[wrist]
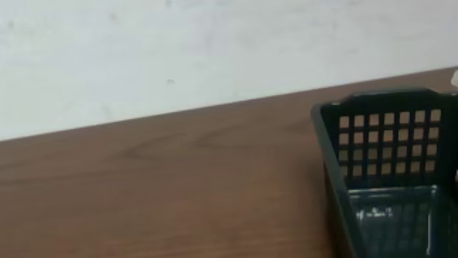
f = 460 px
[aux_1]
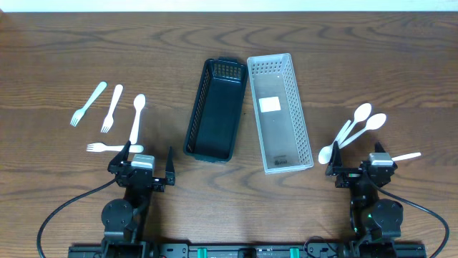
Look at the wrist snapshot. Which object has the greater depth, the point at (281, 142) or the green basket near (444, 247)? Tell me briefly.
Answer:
The point at (281, 142) sits farther back.
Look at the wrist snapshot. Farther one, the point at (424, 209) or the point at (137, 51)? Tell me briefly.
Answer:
The point at (137, 51) is the farther one.
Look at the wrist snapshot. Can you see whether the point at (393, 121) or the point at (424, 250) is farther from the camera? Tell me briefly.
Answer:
The farther one is the point at (393, 121).
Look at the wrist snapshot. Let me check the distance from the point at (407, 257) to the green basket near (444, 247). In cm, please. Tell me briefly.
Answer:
3.0 centimeters or so.
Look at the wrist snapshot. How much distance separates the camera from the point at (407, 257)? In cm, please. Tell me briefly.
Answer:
Looks like 33.6 centimeters.
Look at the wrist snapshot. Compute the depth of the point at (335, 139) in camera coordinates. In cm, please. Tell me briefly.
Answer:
Roughly 38.9 centimeters.
